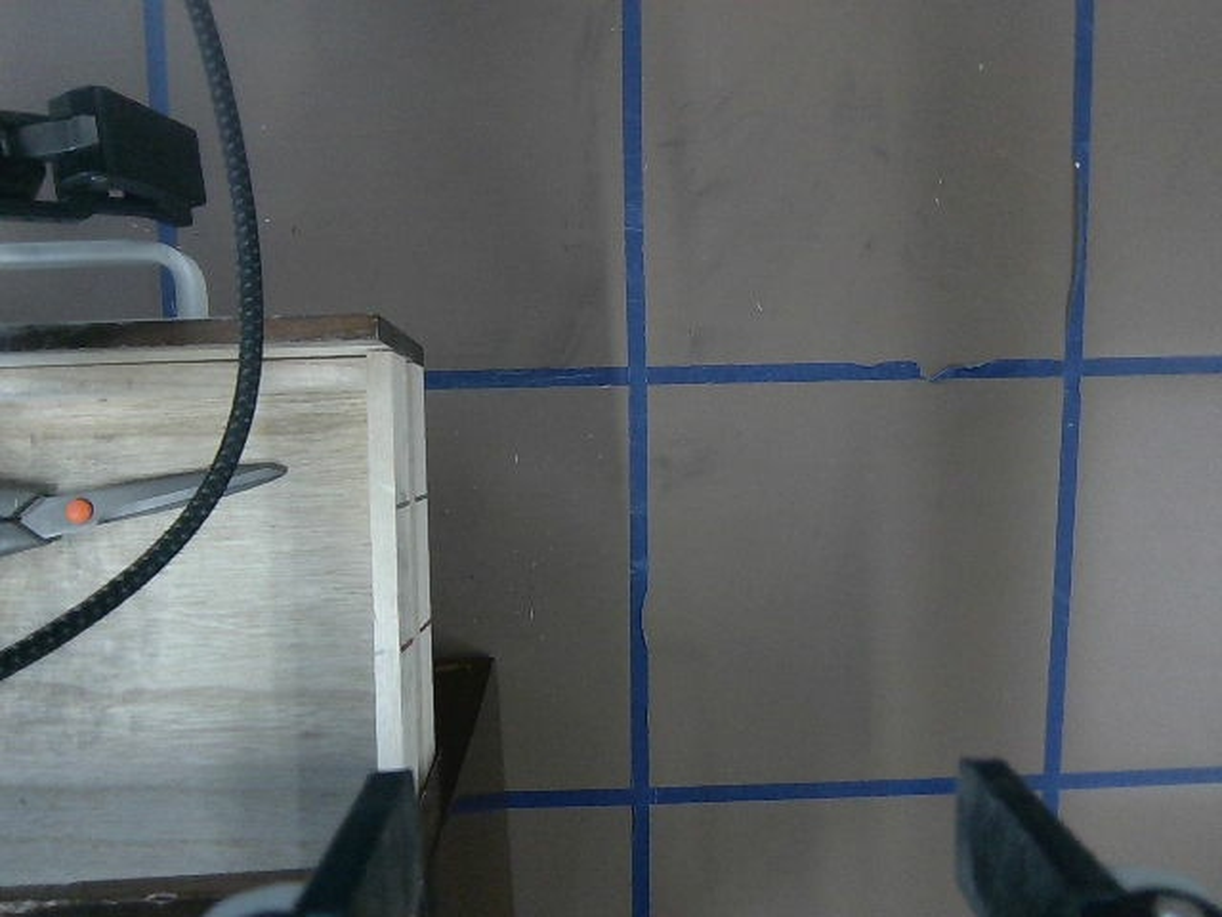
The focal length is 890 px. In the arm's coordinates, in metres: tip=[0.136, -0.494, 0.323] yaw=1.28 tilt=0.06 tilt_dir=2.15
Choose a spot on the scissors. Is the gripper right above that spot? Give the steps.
Scissors: at (35, 520)
Going straight down, the gripper lands at: (621, 531)
Offset right in the picture ≈ -0.240 m
Offset up in the picture ≈ 0.027 m
Picture right, in the arm's axes = (cos(yaw), sin(yaw)) = (cos(1.28), sin(1.28)) = (0.287, 0.958)
Picture up, in the arm's axes = (-sin(yaw), cos(yaw)) = (-0.958, 0.287)
Move = offset right × picture right + offset up × picture up = -0.240 × (0.287, 0.958) + 0.027 × (-0.958, 0.287) = (-0.095, -0.222) m
New position = tip + move = (0.136, -0.494) + (-0.095, -0.222) = (0.041, -0.716) m
Distance to move = √((-0.095)² + (-0.222)²) = 0.241 m
Lined up (within 0.02 m)? 0.241 ≥ 0.02, so no
